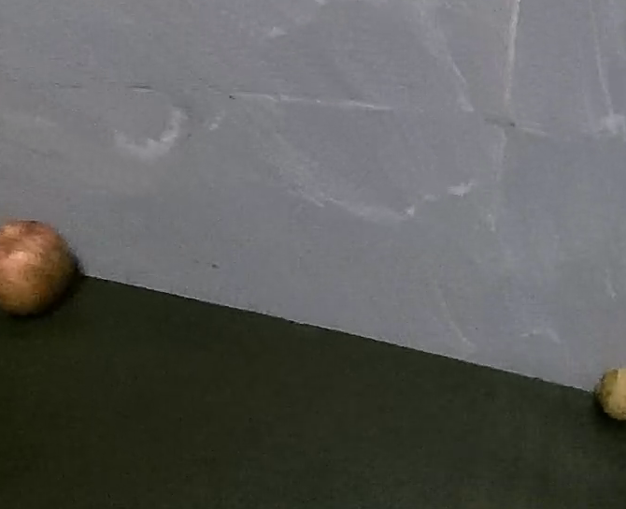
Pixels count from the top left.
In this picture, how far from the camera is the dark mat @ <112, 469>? 33.2 centimeters
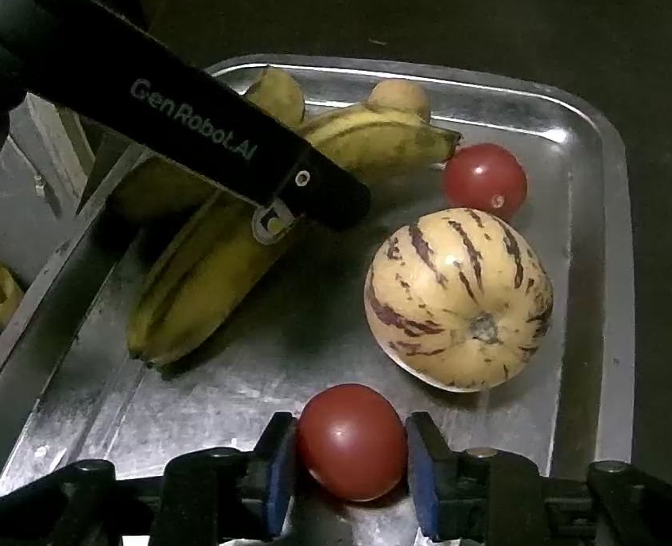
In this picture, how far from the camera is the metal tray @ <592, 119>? 23.8 centimeters
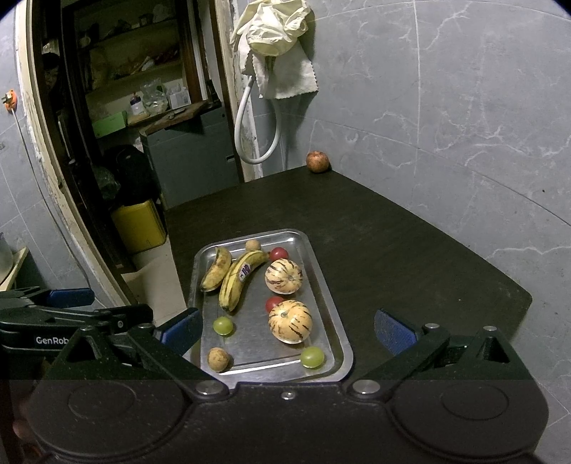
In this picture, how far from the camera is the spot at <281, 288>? 36.9 centimeters
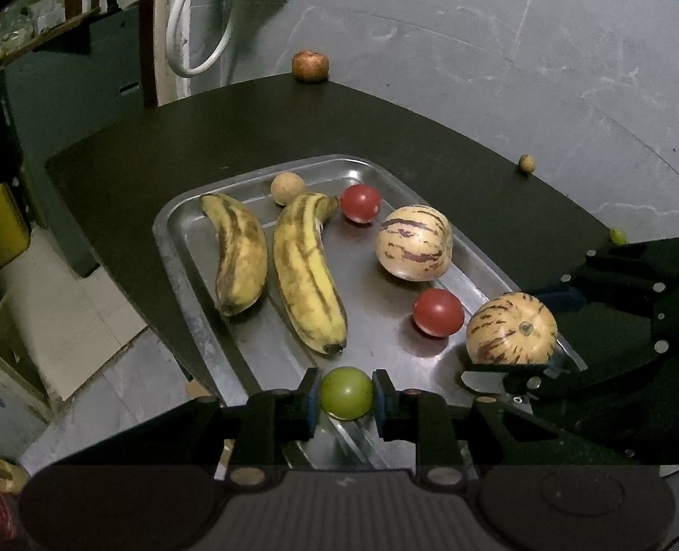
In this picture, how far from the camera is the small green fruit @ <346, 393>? 14.0 centimeters
